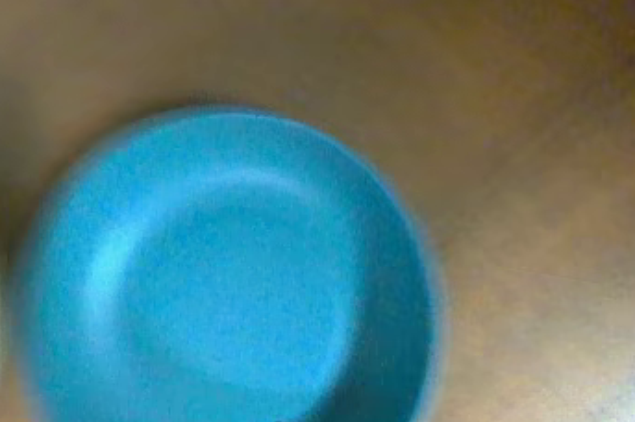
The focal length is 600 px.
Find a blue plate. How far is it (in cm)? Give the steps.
Position in the image: (228, 306)
Edge pixels: (34, 402), (419, 238)
Span in pixels = √((419 − 34)² + (402 − 238)²) = 418 px
Actual span ≈ 21.6 cm
Depth = focal length × actual span / span in pixels = 600 × 21.6 / 418 = 31.0 cm
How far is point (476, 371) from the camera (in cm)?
31.1
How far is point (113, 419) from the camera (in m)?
0.32
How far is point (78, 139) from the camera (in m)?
0.38
